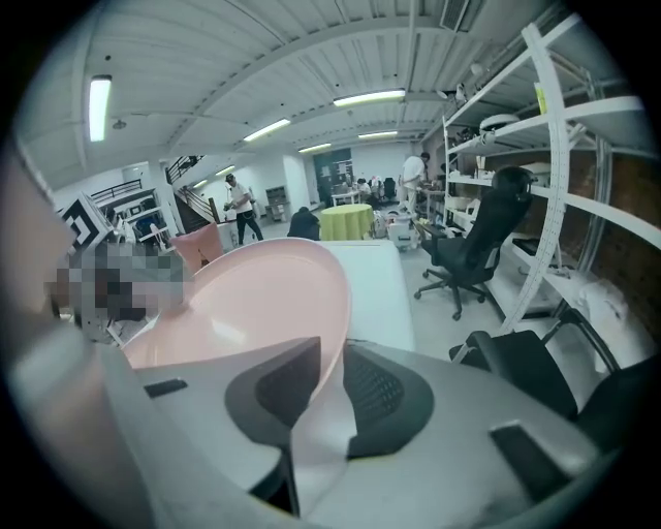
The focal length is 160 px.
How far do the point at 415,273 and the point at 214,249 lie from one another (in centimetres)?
262.6

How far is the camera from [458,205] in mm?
1799

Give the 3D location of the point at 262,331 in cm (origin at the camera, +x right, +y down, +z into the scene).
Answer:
(-6.9, 7.1, 14.3)

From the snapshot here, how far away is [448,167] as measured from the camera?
1.854 meters

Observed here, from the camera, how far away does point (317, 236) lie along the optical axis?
100.98 inches

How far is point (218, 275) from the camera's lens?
7.26 inches

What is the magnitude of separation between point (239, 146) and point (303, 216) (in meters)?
3.797

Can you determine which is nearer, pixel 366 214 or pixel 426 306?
pixel 426 306

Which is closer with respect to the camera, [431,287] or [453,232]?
[431,287]

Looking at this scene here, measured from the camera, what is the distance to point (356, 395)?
0.081m

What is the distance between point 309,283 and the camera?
15.6 centimetres

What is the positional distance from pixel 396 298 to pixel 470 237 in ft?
3.038

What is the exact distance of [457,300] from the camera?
1.084 m

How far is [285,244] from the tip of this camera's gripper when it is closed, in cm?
12.0

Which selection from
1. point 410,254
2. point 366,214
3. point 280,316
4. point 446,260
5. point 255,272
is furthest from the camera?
point 410,254

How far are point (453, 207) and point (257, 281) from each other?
2667mm

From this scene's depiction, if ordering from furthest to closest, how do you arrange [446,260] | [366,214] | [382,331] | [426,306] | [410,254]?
1. [410,254]
2. [366,214]
3. [426,306]
4. [446,260]
5. [382,331]

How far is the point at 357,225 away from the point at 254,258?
4.980ft

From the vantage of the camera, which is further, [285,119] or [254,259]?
[285,119]

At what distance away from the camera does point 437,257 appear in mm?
1104

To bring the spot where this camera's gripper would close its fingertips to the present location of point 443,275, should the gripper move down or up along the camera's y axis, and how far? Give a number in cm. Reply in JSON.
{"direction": "down", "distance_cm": 9.1}

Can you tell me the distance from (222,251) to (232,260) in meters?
2.293

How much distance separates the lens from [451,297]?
1.247 meters

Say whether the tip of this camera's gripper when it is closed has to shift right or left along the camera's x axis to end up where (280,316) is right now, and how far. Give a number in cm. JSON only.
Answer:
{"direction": "left", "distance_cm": 4.3}

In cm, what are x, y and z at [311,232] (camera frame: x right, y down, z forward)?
(-30.7, -45.0, 246.0)

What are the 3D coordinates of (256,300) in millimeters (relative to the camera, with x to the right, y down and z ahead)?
(-83, 44, 163)

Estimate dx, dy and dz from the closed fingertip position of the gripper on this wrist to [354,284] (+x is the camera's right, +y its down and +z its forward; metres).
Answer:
(0.062, 0.000, 0.239)
